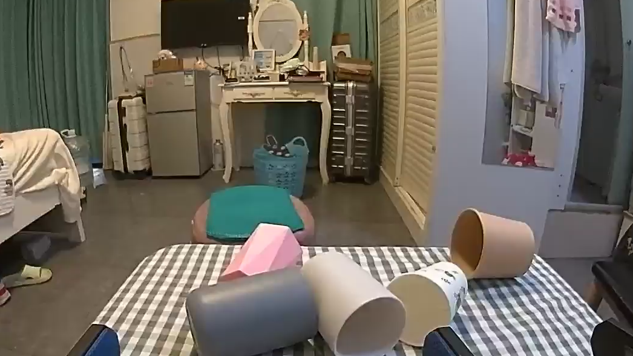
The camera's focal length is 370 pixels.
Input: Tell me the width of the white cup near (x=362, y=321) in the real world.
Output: 2.5 inches
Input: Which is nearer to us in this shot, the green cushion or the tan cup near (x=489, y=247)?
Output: The tan cup
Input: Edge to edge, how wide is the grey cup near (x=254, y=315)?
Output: 2.7 inches
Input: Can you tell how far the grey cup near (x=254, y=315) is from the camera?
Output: 11.7 inches
